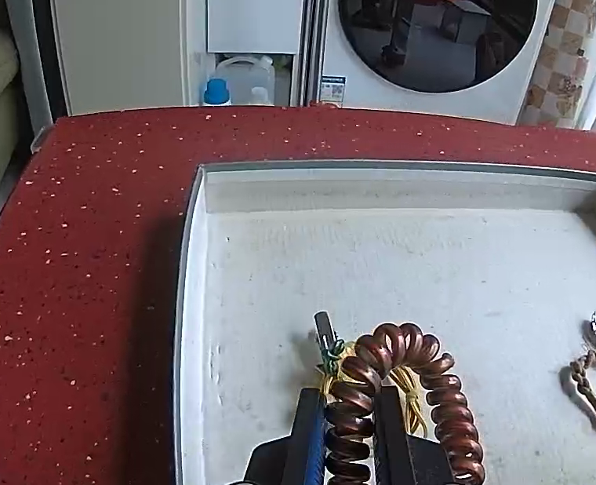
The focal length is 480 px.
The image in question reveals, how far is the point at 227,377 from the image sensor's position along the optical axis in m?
0.214

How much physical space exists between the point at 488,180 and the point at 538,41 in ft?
3.499

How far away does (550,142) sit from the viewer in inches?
15.89

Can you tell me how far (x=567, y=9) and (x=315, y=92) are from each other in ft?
2.459

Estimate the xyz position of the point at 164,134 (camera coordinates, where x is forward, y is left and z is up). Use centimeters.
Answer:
(37.2, 10.8, 8.7)

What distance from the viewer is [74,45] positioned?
81.9 centimetres

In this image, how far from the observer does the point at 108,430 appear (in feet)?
0.638

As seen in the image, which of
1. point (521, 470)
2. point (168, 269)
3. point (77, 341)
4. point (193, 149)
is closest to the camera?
point (521, 470)

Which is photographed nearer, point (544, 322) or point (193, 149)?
point (544, 322)

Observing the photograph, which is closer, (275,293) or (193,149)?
(275,293)

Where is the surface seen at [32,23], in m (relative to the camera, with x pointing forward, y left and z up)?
(0.782, 0.532, 0.434)

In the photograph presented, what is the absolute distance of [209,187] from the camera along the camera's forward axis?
0.931 feet

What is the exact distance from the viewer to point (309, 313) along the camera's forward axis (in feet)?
0.795

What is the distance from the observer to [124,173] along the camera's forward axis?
13.14 inches

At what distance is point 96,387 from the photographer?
21.0 centimetres

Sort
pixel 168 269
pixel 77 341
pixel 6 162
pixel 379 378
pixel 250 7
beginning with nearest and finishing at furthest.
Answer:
pixel 379 378, pixel 77 341, pixel 168 269, pixel 6 162, pixel 250 7

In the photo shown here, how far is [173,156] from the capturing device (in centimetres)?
35.1

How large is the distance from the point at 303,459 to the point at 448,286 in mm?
195

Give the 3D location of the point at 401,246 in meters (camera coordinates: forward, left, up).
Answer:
(0.281, -0.061, -0.002)

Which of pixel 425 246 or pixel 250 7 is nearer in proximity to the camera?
pixel 425 246

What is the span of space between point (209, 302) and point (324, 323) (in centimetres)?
6.4

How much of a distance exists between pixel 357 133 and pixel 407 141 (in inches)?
1.63

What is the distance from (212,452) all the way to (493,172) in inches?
9.38
